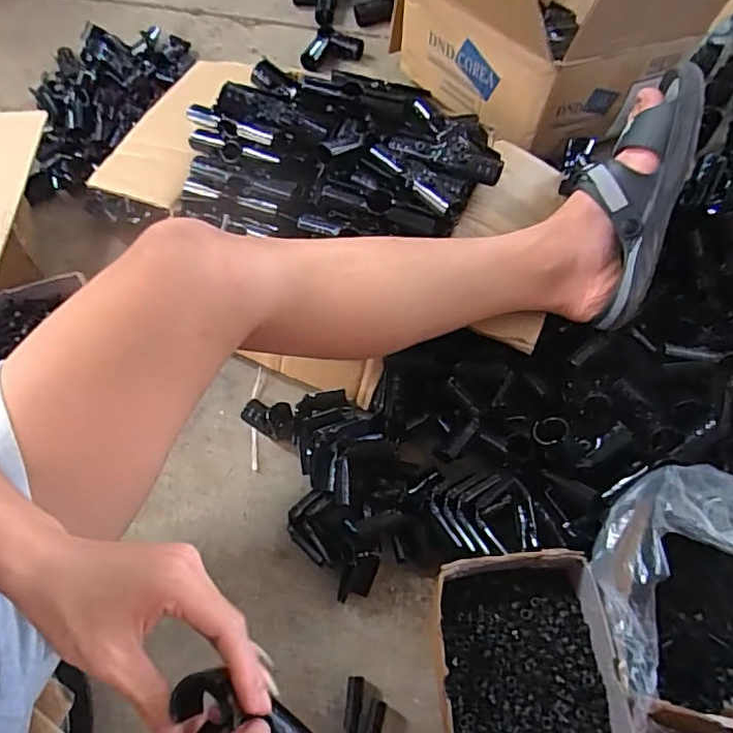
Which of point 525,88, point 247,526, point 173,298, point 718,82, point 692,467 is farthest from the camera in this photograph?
point 718,82

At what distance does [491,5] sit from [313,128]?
0.27m

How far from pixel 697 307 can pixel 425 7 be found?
0.57 m

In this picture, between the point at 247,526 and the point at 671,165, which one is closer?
the point at 671,165

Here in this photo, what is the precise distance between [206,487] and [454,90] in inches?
26.02

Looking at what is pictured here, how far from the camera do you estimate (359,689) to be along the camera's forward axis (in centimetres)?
53.9

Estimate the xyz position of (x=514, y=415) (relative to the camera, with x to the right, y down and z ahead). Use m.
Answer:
(0.163, 0.056, 0.640)

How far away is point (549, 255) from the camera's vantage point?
600 mm

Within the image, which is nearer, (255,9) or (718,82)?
(718,82)

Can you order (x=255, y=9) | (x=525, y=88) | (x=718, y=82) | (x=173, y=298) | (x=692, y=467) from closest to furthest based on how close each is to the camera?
(x=173, y=298), (x=692, y=467), (x=525, y=88), (x=718, y=82), (x=255, y=9)

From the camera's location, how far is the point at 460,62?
0.83 meters

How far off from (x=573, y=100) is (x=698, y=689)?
69.6 centimetres

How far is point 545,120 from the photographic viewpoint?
788mm

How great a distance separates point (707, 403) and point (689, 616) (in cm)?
21.7

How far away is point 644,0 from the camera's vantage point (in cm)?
69.6

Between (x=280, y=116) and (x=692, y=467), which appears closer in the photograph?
(x=692, y=467)

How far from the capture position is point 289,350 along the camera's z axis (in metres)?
0.55

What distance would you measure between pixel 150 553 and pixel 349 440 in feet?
1.09

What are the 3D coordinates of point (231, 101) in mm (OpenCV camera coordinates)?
(-155, -299, 674)

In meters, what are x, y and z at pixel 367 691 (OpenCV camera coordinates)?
(0.001, 0.330, 0.560)

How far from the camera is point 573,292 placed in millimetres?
605

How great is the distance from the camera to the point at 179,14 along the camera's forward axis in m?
1.11

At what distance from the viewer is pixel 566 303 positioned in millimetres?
613
